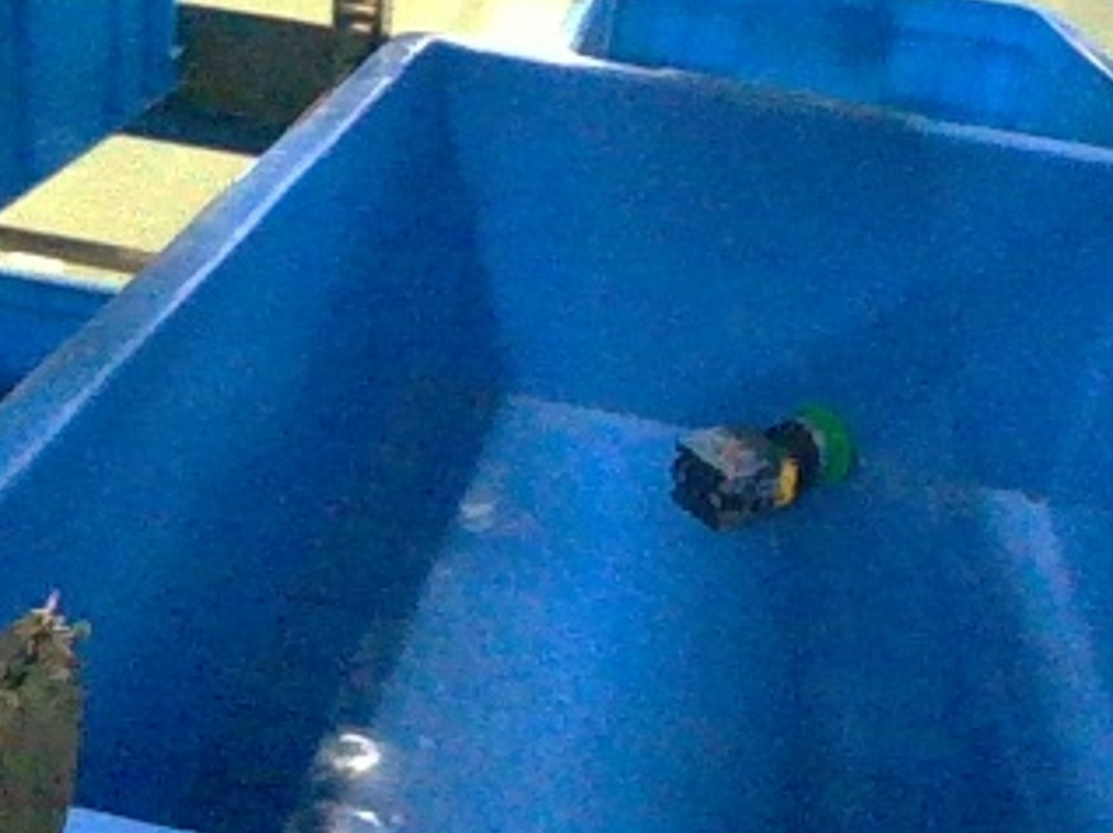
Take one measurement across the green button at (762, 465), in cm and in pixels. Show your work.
True size ≈ 3.7 cm
Endpoints: (756, 430), (771, 512)
Apparent size = √((771 − 756)² + (512 − 430)²) = 83 px
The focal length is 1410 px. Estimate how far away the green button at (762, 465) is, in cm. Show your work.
Distance = focal length × true size / apparent size = 1410 × 3.7 / 83 = 62.9 cm
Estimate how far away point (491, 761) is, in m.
0.472
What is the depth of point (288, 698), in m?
0.485
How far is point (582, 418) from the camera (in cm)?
67.0
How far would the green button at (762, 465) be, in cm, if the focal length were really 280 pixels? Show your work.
Distance = focal length × true size / apparent size = 280 × 3.7 / 83 = 12.5 cm
